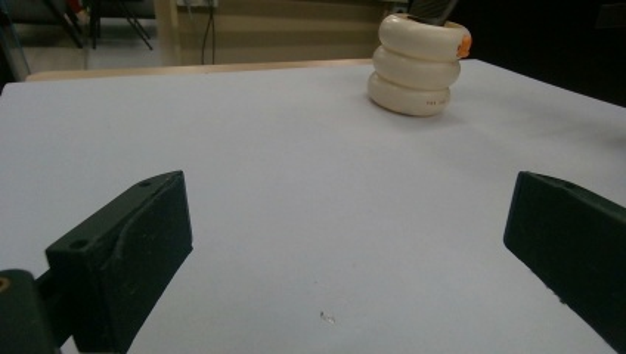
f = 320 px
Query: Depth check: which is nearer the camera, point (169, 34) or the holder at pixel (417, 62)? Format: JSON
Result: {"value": "holder at pixel (417, 62)"}
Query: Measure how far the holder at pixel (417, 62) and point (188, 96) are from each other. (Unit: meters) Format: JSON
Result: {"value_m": 0.252}
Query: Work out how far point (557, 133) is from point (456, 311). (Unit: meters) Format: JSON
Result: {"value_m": 0.350}
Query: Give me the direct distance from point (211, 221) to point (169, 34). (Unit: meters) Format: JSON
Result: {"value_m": 1.616}
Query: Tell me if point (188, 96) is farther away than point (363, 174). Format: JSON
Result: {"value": true}
